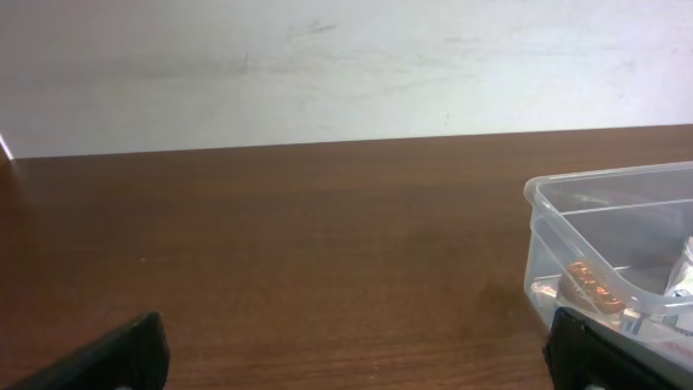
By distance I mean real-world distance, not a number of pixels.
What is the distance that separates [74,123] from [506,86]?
2.179 feet

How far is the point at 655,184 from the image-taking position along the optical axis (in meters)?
0.295

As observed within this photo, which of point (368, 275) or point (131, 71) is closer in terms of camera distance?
point (368, 275)

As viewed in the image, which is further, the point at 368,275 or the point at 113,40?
the point at 113,40

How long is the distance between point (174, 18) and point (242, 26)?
0.302 feet

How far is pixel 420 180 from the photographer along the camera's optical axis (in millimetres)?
505

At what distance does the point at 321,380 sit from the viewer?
0.270 meters

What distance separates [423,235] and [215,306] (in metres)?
0.207

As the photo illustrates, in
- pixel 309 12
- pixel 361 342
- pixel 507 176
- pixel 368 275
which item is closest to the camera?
pixel 361 342

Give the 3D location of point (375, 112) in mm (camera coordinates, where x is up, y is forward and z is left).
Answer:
(127, 605, -44)

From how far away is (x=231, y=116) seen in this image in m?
0.612

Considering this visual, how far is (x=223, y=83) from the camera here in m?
0.586

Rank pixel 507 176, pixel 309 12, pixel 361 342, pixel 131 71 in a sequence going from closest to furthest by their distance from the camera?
1. pixel 361 342
2. pixel 507 176
3. pixel 309 12
4. pixel 131 71

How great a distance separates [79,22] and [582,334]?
0.677 meters

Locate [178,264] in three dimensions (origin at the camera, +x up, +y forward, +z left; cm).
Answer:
(-6.7, 39.0, 16.3)

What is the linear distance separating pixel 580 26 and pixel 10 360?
28.32 inches

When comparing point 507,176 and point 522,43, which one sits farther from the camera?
point 522,43

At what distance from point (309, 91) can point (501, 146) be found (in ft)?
0.976

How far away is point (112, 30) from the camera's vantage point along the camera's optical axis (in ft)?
1.807

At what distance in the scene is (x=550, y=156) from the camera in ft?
1.771

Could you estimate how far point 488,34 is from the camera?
542 mm

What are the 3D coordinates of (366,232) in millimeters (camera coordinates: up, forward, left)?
(-39, 414, -21)

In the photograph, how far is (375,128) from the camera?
618mm
